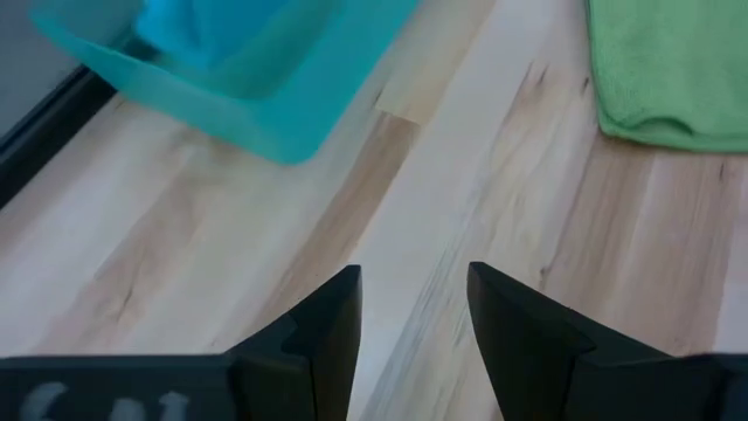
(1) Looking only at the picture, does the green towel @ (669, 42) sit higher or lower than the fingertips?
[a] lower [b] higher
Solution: [b]
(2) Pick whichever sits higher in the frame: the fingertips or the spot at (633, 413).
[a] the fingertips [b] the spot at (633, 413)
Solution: [a]
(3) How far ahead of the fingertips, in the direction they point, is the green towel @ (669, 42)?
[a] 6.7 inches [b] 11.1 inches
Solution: [a]
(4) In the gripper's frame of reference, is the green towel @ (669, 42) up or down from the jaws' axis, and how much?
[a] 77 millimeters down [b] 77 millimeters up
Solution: [b]
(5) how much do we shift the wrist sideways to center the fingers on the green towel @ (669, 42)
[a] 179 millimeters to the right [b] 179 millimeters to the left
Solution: [a]
